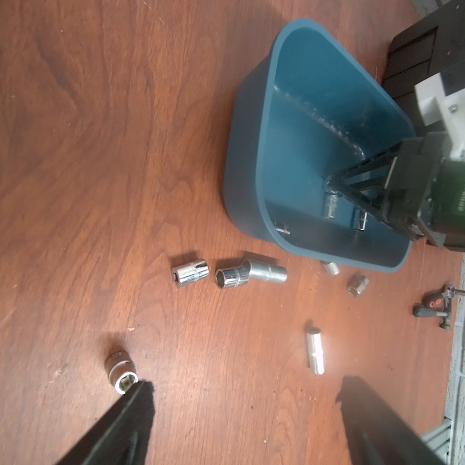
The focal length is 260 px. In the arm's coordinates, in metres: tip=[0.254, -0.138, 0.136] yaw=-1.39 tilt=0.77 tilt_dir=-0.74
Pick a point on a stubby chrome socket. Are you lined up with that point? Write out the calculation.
Stubby chrome socket: at (192, 272)
Going straight down, the gripper lands at: (147, 303)
Offset right in the picture: about 0.028 m
Offset up in the picture: about 0.021 m
Picture right, in the arm's axes = (cos(yaw), sin(yaw)) = (cos(-1.39), sin(-1.39)) = (0.180, -0.984)
Picture up, in the arm's axes = (-sin(yaw), cos(yaw)) = (0.984, 0.180)
Move = offset right * picture right + offset up * picture up = 0.028 * (0.180, -0.984) + 0.021 * (0.984, 0.180) = (0.026, -0.024) m
New position = tip + move = (0.254, -0.138) + (0.026, -0.024) = (0.280, -0.162) m
Distance to move = sqrt(0.026^2 + (-0.024)^2) = 0.035 m
Lined up (within 0.02 m)? 0.035 >= 0.02, so no
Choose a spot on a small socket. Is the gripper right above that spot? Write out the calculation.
Small socket: at (360, 281)
Going straight down, the gripper lands at: (147, 303)
Offset right in the picture: about 0.273 m
Offset up in the picture: about -0.017 m (measured in the arm's xy plane; from this camera angle, the point appears above the landing spot)
Picture right, in the arm's axes = (cos(yaw), sin(yaw)) = (cos(-1.39), sin(-1.39)) = (0.180, -0.984)
Picture up, in the arm's axes = (-sin(yaw), cos(yaw)) = (0.984, 0.180)
Move = offset right * picture right + offset up * picture up = 0.273 * (0.180, -0.984) + (-0.017) * (0.984, 0.180) = (0.032, -0.272) m
New position = tip + move = (0.254, -0.138) + (0.032, -0.272) = (0.286, -0.410) m
Distance to move = sqrt(0.032^2 + (-0.272)^2) = 0.274 m
Lined up (within 0.02 m)? 0.274 >= 0.02, so no
